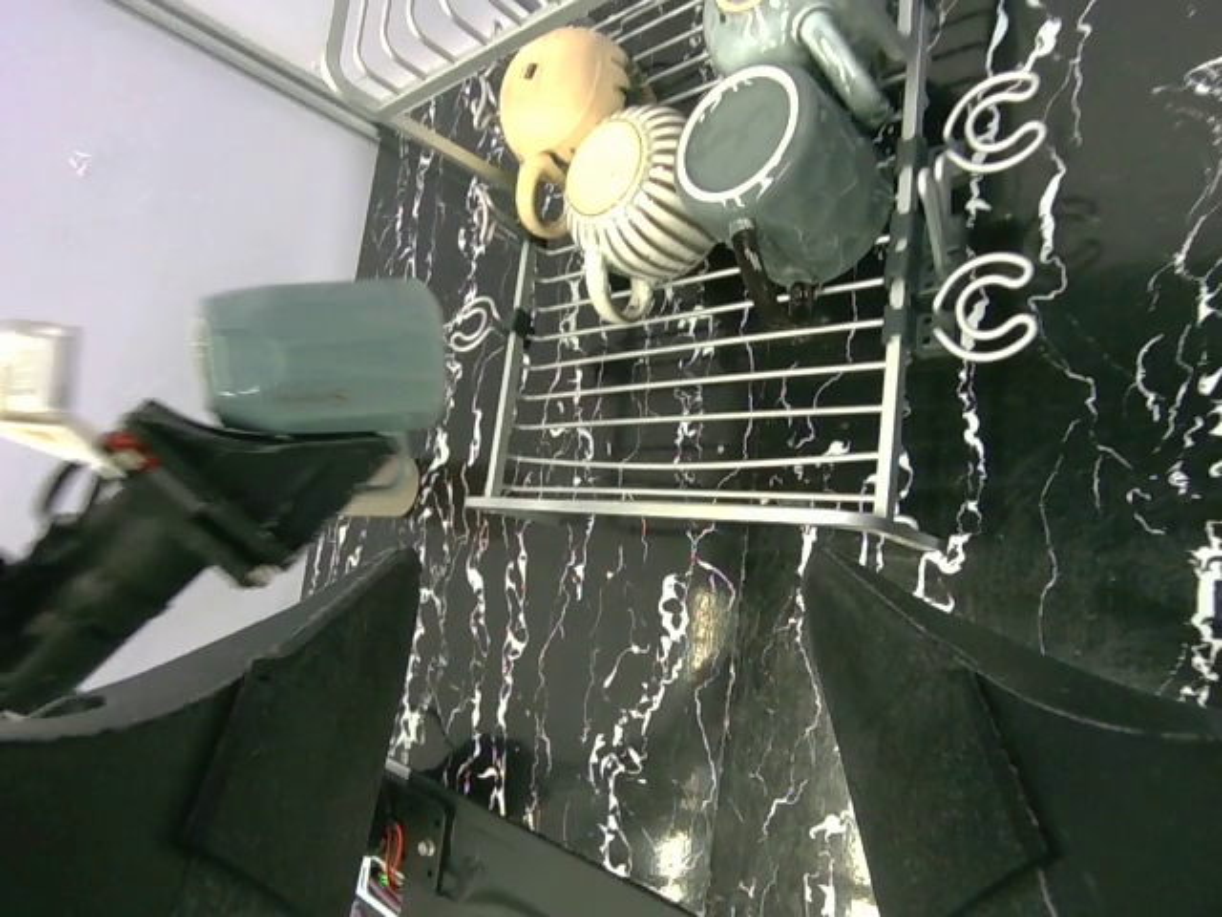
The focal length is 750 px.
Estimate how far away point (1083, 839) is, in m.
0.061
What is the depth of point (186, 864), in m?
0.070
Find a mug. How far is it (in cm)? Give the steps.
Pixel: (634, 230)
Endpoints: (612, 117), (653, 288)
Span in pixels = √((653 - 612)² + (288 - 117)²) = 176 px
Physical span ≈ 10.5 cm
Distance = focal length · physical span / span in pixels = 750 · 10.5 / 176 = 44.7 cm
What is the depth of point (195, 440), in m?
0.348
